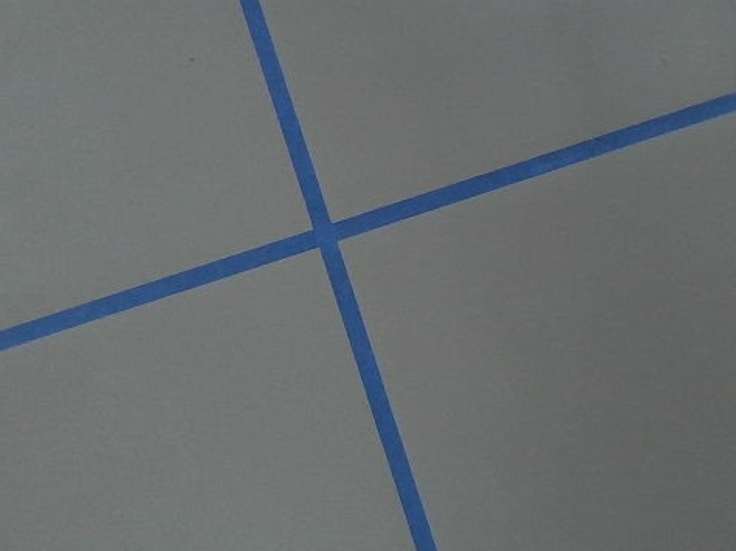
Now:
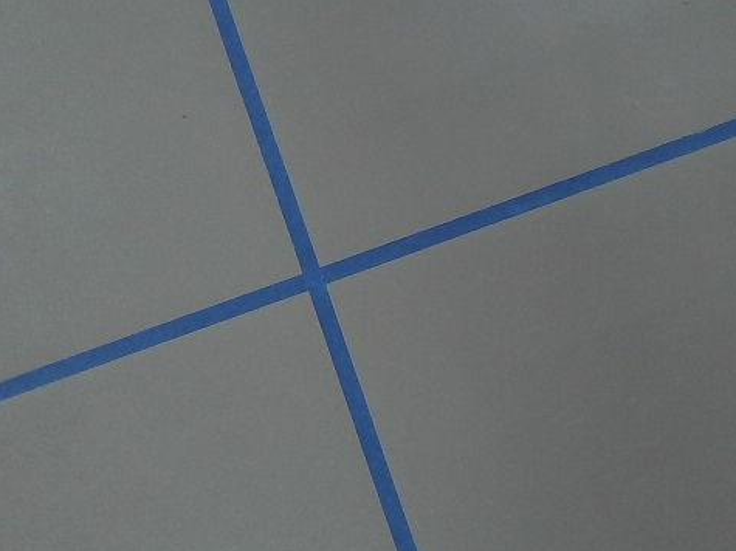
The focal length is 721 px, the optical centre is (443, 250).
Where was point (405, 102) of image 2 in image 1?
[424, 54]
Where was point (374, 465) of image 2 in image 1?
[383, 429]
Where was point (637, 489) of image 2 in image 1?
[656, 462]
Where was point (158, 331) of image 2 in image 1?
[163, 286]
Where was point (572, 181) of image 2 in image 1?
[597, 142]
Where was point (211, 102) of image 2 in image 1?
[222, 49]
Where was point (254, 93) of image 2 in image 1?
[267, 40]
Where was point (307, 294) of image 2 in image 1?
[318, 251]
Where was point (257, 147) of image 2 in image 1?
[269, 97]
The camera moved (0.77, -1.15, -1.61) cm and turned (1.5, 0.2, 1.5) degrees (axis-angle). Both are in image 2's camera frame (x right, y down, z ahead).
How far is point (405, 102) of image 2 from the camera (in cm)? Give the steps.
Match in image 1: (424, 54)
Lens distortion: small
Without the rotation = (424, 54) rotated by (-1.5, -0.2, -1.5) degrees = (417, 75)
Shift in y = 75 - 102 = -27 px
Pixels from centre = 75 - 250 = -175 px
Depth = (focal length * move down - pixels from centre * move ahead) / shift = (721 * (-1.15) - (-175) * (-1.61)) / (-27) = (-829.15 - 281.75) / (-27) = -1110.9 / (-27) = 41.1 cm
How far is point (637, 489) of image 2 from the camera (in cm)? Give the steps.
Match in image 1: (656, 462)
Lens distortion: small
Without the rotation = (656, 462) rotated by (-1.5, -0.2, -1.5) degrees = (661, 477)
Shift in x = 661 - 637 = 24 px
Pixels from centre = 661 - 443 = 218 px
Depth = (focal length * move right - pixels from centre * move ahead) / shift = (721 * 0.77 - 218 * (-1.61)) / 24 = (555.17 - (-350.98)) / 24 = 906.15 / 24 = 37.8 cm
